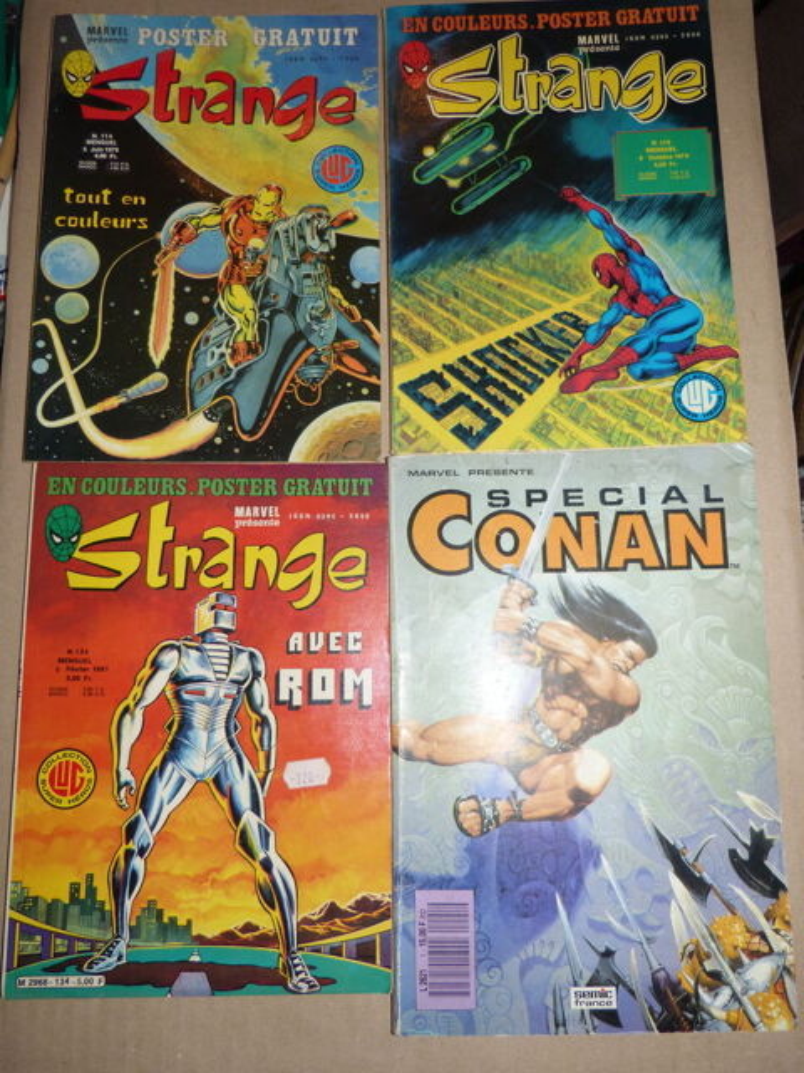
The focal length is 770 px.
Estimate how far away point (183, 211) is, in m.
0.409
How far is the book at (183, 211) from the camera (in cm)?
41.2
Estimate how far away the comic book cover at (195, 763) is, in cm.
37.8
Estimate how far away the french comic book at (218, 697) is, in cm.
37.8
